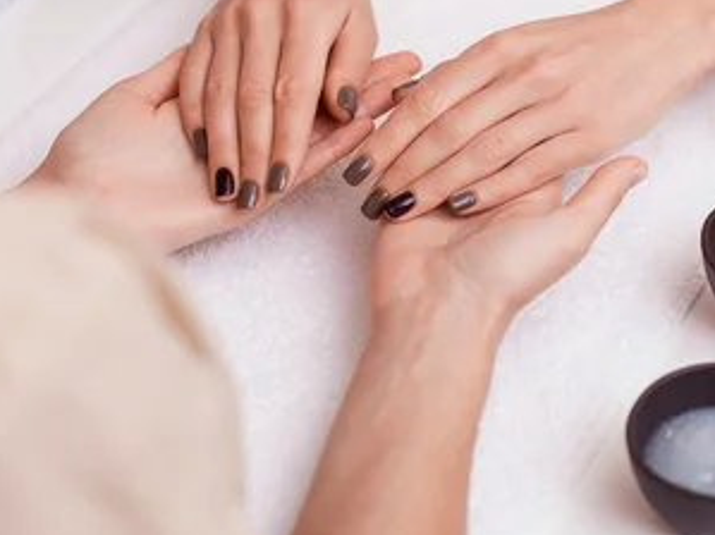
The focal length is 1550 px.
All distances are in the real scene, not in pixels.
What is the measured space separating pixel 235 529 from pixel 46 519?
64 mm

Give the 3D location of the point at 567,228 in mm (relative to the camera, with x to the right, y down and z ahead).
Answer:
(111, -21, 809)

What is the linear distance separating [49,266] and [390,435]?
38 centimetres

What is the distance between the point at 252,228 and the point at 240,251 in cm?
2

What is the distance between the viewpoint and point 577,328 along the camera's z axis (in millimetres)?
814

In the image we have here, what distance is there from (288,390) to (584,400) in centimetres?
15

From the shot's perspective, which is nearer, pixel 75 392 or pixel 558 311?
pixel 75 392

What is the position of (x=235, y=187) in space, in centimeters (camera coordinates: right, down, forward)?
(-7, -5, 88)

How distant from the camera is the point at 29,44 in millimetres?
1068

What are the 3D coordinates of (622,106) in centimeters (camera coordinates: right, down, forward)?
(16, -10, 91)

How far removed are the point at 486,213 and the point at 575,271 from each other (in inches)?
2.3

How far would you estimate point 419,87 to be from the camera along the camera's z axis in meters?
0.90

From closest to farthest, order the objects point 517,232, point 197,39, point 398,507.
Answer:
1. point 398,507
2. point 517,232
3. point 197,39

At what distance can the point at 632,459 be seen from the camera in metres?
0.69

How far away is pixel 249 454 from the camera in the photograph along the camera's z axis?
0.77 m

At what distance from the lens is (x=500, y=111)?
0.89 m

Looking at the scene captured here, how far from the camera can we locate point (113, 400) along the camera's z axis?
0.35 metres

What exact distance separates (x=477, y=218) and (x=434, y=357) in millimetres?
126

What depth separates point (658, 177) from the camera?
0.90 metres

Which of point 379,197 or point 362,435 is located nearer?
point 362,435

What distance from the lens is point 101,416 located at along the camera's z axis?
13.8 inches

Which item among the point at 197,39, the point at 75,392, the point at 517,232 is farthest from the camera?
the point at 197,39

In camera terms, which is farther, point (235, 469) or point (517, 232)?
point (517, 232)
